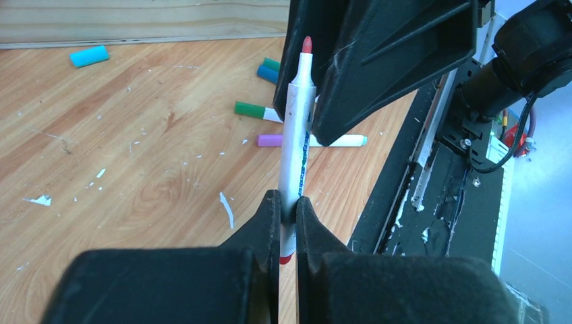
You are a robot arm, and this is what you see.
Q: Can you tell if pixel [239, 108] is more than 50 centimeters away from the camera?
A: no
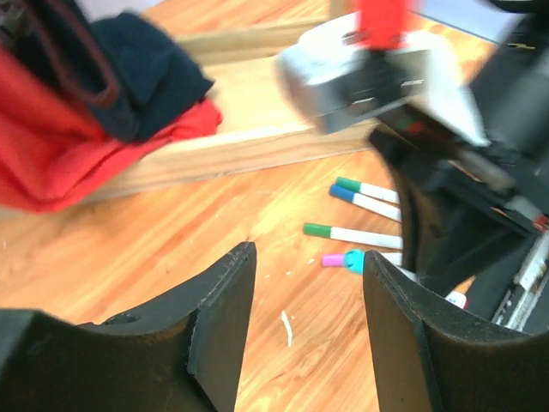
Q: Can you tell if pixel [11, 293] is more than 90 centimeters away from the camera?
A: no
